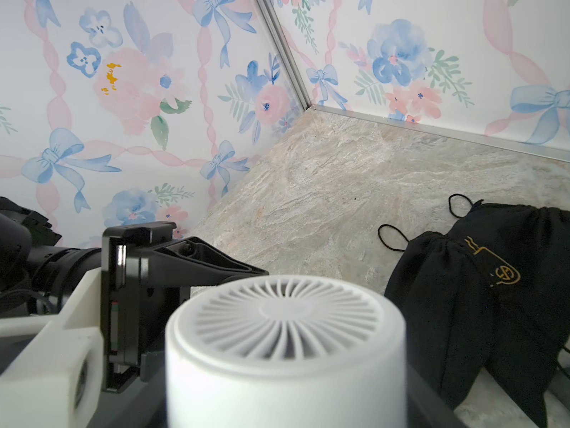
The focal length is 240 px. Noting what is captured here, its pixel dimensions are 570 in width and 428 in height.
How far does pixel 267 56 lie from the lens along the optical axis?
0.809m

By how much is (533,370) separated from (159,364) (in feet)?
1.293

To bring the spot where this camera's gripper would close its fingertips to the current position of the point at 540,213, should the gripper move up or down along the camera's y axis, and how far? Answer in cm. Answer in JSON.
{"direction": "up", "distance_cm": 5.1}

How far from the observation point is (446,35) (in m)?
0.407

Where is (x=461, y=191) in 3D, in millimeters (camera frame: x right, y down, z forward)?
(356, -42, 473)

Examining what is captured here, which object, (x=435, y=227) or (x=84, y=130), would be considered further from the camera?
(x=84, y=130)

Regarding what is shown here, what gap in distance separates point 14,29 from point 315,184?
2.375ft

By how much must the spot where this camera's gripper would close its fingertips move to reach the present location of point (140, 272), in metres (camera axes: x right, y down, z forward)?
(-0.094, -0.016, 0.059)

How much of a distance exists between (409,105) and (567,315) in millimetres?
447

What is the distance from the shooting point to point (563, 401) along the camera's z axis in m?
0.267

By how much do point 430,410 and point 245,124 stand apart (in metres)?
0.880

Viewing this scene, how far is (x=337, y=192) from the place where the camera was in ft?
2.033

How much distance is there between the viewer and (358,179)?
2.008 feet

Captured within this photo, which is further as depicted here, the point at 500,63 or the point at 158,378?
the point at 500,63

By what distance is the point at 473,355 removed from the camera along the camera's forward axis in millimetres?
282

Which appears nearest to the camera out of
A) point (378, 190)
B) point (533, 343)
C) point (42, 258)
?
point (42, 258)

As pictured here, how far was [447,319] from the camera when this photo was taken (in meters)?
0.310

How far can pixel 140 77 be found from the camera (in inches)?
25.70

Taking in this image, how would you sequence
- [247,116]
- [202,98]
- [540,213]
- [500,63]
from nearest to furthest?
[540,213]
[500,63]
[202,98]
[247,116]

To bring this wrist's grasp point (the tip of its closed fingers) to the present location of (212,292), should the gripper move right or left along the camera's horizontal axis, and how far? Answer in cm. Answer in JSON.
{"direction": "left", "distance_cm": 3.1}

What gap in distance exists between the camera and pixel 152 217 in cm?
80.7

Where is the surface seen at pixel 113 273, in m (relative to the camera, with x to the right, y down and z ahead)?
(-0.108, 0.035, 0.153)

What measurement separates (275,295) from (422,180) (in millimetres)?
543

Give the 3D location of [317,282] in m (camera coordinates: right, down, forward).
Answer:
(0.014, 0.027, 0.102)

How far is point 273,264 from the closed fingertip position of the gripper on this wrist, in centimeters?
49.4

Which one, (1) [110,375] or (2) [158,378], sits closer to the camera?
(2) [158,378]

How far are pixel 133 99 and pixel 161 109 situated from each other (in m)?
0.068
